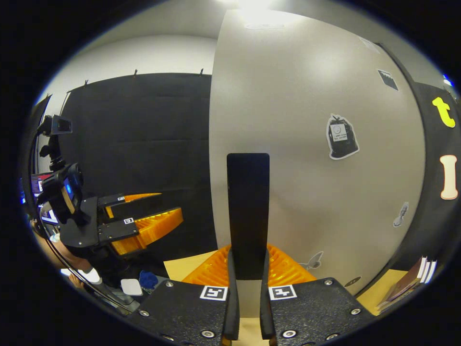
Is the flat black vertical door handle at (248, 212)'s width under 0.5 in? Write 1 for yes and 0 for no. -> 0
